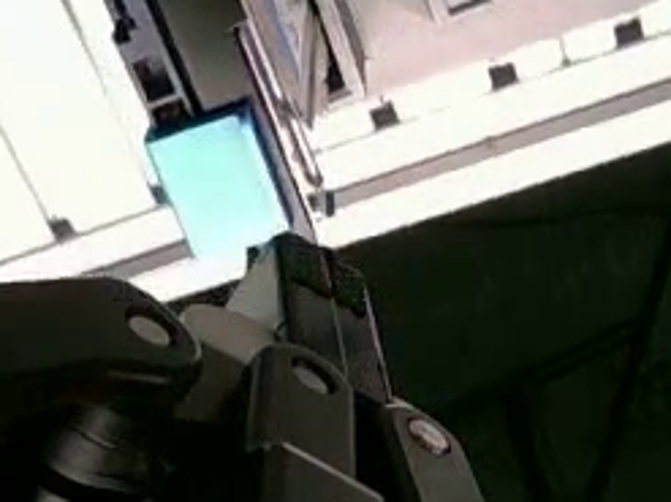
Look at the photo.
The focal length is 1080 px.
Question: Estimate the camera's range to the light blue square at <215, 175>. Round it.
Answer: Roughly 20 centimetres from the viewpoint.

